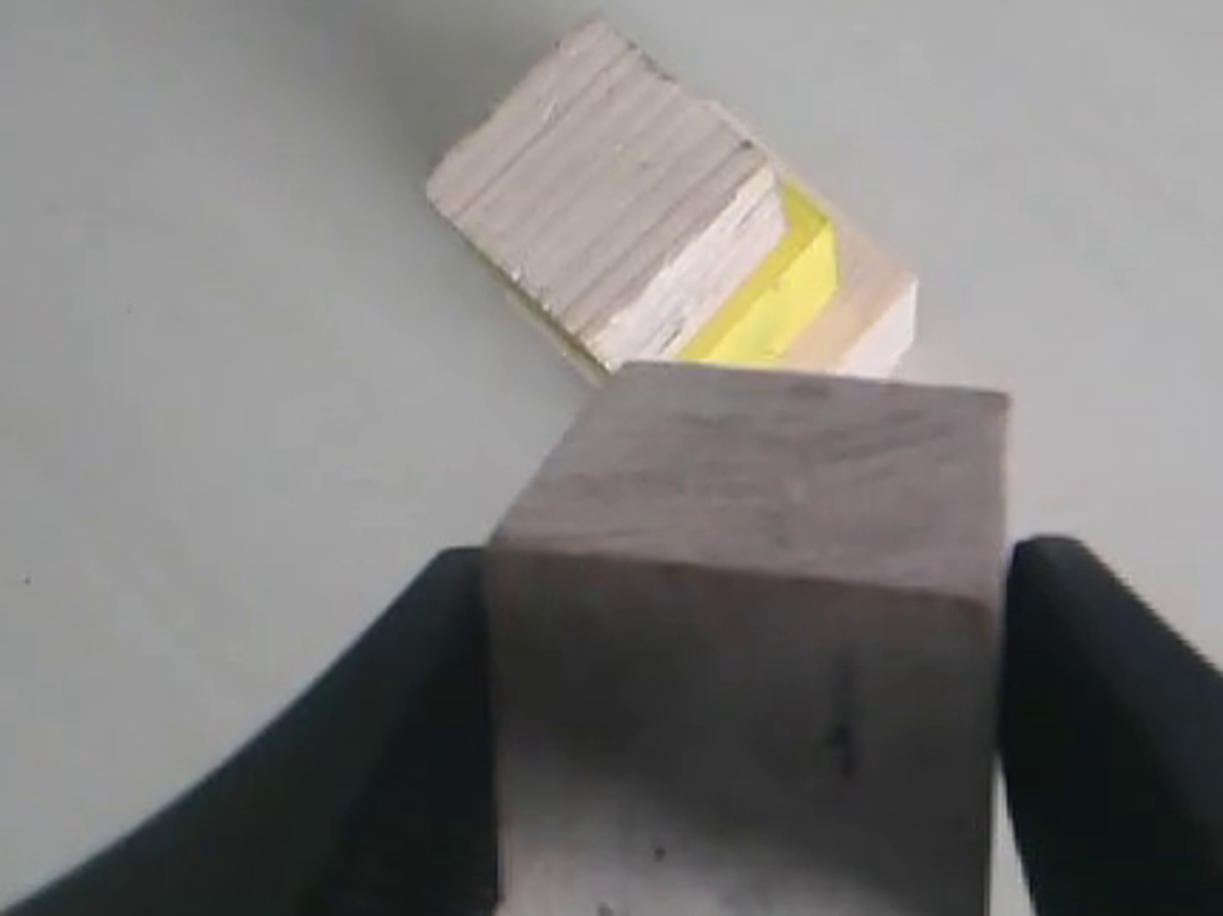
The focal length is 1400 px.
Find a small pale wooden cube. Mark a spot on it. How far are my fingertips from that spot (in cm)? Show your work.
Where the fingertips would meet: at (759, 652), depth ~ 12.0 cm
Small pale wooden cube: at (740, 576), depth ~ 9.8 cm
Ahead = object depth - fingertip depth = 9.8 - 12.0 = -2.2 cm
Right of the fingertips ~ -0.2 cm
Down from the fingertips ~ -1.2 cm
Distance = sqrt(ahead**2 + right**2 + down**2) = sqrt((-2.2)**2 + (-0.2)**2 + (-1.2)**2) = 2.5 cm
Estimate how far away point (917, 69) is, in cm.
47.0
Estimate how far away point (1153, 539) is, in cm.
42.0
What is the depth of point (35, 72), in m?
0.509
